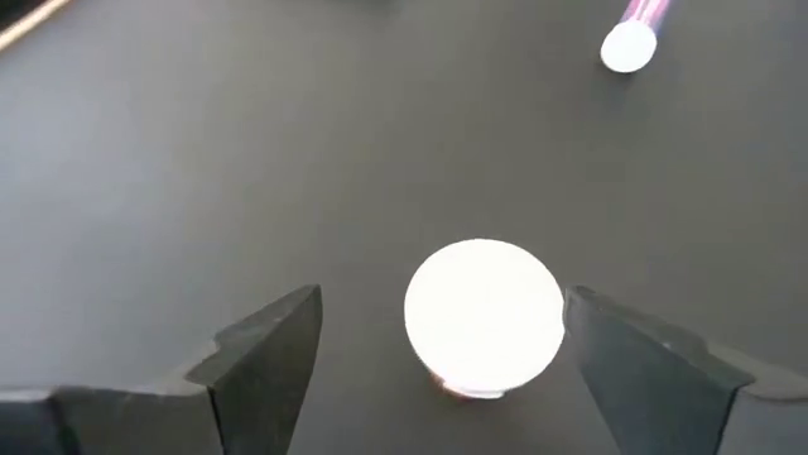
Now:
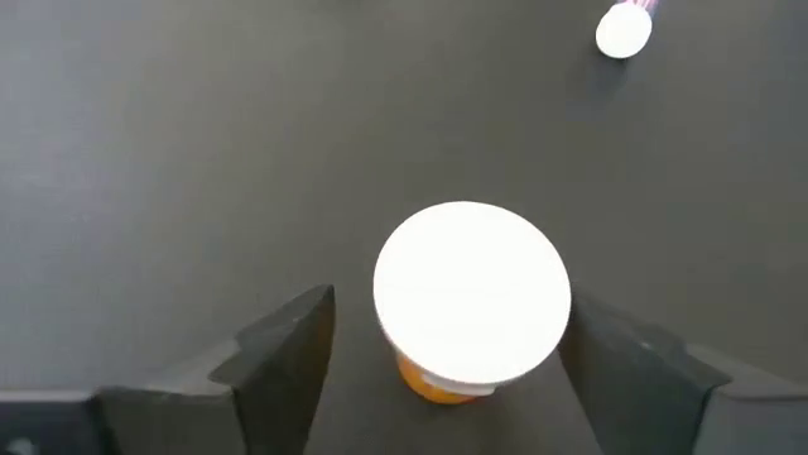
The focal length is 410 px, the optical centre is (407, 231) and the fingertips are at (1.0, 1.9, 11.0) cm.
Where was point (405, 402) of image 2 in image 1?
[430, 403]
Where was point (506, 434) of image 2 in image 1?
[518, 431]
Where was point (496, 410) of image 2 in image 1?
[509, 410]
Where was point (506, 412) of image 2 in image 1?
[519, 413]
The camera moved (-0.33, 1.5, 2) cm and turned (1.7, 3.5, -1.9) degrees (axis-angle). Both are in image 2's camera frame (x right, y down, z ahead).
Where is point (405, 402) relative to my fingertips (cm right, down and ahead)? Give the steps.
In image 1: (430, 403)
Lens distortion: small
Without the rotation = (430, 403) rotated by (-1.7, -3.5, 1.9) degrees = (399, 418)
Disparity in y = 418 - 402 = 16 px
Pixels from centre = 418 - 231 = 187 px
Depth = (focal length × move down - pixels from centre × move ahead) / disparity = (410 × 1.5 - 187 × 2) / 16 = (615 - 374) / 16 = 241 / 16 = 15.1 cm
Right of the camera = (x - centre x) × depth / focal length = (405 - 407) × 15.1 / 410 = -0.1 cm
Down from the camera = (y - centre y) × depth / focal length = (402 - 231) × 15.1 / 410 = 6.3 cm
Offset = (right, down, depth) - fingertips = (-0.1, 6.3, 15.1) - (1.0, 1.9, 11.0) = (-1.1, 4.4, 4.1) cm
Is that point where the fingertips would close? no
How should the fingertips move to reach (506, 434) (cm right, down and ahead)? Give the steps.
In image 1: (518, 431)
Lens distortion: small
Without the rotation = (518, 431) rotated by (-1.7, -3.5, 1.9) degrees = (486, 447)
Disparity in x = 486 - 506 = -20 px
Pixels from centre = 486 - 407 = 79 px
Depth = (focal length × move right - pixels from centre × move ahead) / disparity = (410 × (-0.33) - 79 × 2) / (-20) = (-135.3 - 158) / (-20) = -293.3 / (-20) = 14.7 cm
Right of the camera = (x - centre x) × depth / focal length = (506 - 407) × 14.7 / 410 = 3.5 cm
Down from the camera = (y - centre y) × depth / focal length = (434 - 231) × 14.7 / 410 = 7.3 cm
Offset = (right, down, depth) - fingertips = (3.5, 7.3, 14.7) - (1.0, 1.9, 11.0) = (2.5, 5.4, 3.7) cm
Is that point where the fingertips would close? no
